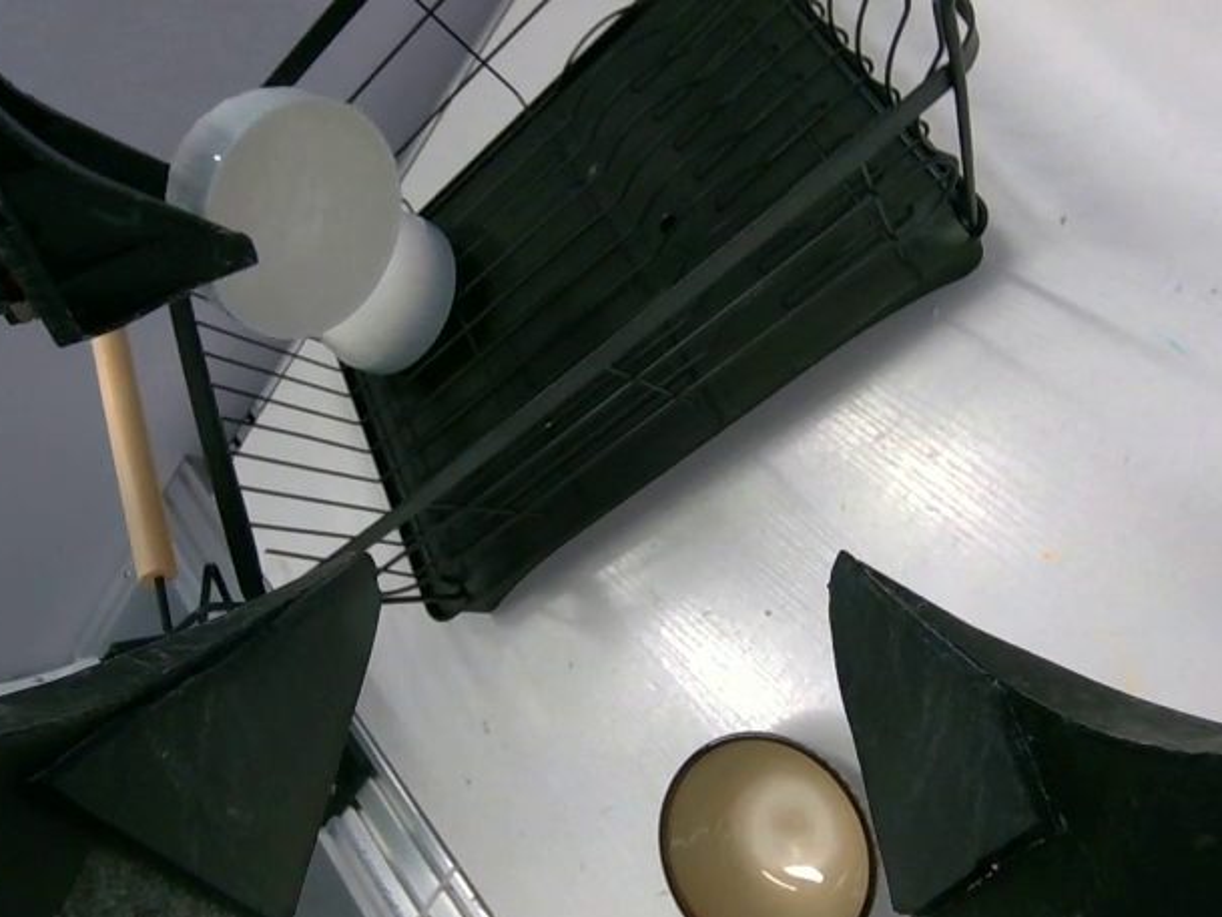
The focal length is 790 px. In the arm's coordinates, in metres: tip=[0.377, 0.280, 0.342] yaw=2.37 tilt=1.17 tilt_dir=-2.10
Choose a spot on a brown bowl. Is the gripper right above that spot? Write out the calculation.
Brown bowl: at (765, 837)
Spot straight below the gripper: (923, 633)
Error right in the image: about -0.091 m
Error up in the image: about -0.110 m
Image right, in the arm's axes = (cos(yaw), sin(yaw)) = (cos(2.37), sin(2.37)) = (-0.717, 0.697)
Image up, in the arm's axes = (-sin(yaw), cos(yaw)) = (-0.697, -0.717)
Move = error right * image right + error up * image up = -0.091 * (-0.717, 0.697) + (-0.110) * (-0.697, -0.717) = (0.142, 0.015) m
Target = tip + move = (0.377, 0.280) + (0.142, 0.015) = (0.519, 0.295) m
Length of the move = sqrt(0.142^2 + 0.015^2) = 0.143 m
Lined up (within 0.02 m)? 0.143 >= 0.02, so no
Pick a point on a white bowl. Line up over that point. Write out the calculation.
White bowl: at (283, 165)
Spot straight below the gripper: (923, 633)
Error right in the image: about -0.216 m
Error up in the image: about 0.207 m
Image right, in the arm's axes = (cos(yaw), sin(yaw)) = (cos(2.37), sin(2.37)) = (-0.717, 0.697)
Image up, in the arm's axes = (-sin(yaw), cos(yaw)) = (-0.697, -0.717)
Move = error right * image right + error up * image up = -0.216 * (-0.717, 0.697) + 0.207 * (-0.697, -0.717) = (0.011, -0.299) m
Target = tip + move = (0.377, 0.280) + (0.011, -0.299) = (0.388, -0.019) m
Length of the move = sqrt(0.011^2 + (-0.299)^2) = 0.299 m
Lined up before moving (within 0.02 m)? 0.299 >= 0.02, so no
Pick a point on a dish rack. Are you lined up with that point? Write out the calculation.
Dish rack: at (725, 191)
Spot straight below the gripper: (923, 633)
Error right in the image: about -0.093 m
Error up in the image: about 0.279 m
Image right, in the arm's axes = (cos(yaw), sin(yaw)) = (cos(2.37), sin(2.37)) = (-0.717, 0.697)
Image up, in the arm's axes = (-sin(yaw), cos(yaw)) = (-0.697, -0.717)
Move = error right * image right + error up * image up = -0.093 * (-0.717, 0.697) + 0.279 * (-0.697, -0.717) = (-0.128, -0.265) m
Target = tip + move = (0.377, 0.280) + (-0.128, -0.265) = (0.249, 0.015) m
Length of the move = sqrt((-0.128)^2 + (-0.265)^2) = 0.294 m
Lined up (within 0.02 m)? 0.294 >= 0.02, so no
